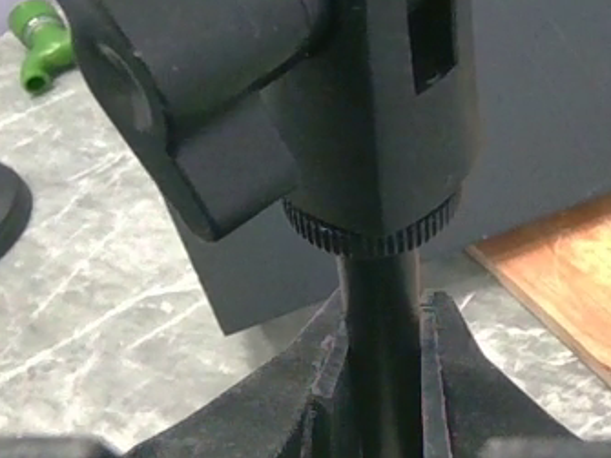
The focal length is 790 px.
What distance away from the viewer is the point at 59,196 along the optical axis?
1.832 feet

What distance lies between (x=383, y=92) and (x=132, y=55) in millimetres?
25

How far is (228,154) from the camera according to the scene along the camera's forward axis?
3.12 inches

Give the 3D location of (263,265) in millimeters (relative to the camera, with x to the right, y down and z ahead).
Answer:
(-19, 17, 392)

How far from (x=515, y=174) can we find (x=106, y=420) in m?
0.245

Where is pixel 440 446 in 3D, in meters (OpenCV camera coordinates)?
(0.014, 0.021, 0.078)

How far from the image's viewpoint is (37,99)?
2.103ft

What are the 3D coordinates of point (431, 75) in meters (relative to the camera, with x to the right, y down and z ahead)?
(0.014, -0.017, 0.088)

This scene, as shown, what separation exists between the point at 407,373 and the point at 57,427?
36.1cm

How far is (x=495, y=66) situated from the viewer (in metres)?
0.369

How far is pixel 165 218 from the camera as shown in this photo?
517 millimetres

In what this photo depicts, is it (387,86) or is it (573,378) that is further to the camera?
(573,378)

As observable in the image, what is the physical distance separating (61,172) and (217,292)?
231 millimetres

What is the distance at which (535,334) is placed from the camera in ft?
1.287

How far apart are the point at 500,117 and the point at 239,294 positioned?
154mm

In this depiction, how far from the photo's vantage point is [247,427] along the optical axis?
84 millimetres

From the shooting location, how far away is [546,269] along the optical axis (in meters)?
0.401

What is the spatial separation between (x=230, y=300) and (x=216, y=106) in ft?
1.066

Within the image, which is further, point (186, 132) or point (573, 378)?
point (573, 378)

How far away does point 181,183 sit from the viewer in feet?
0.258
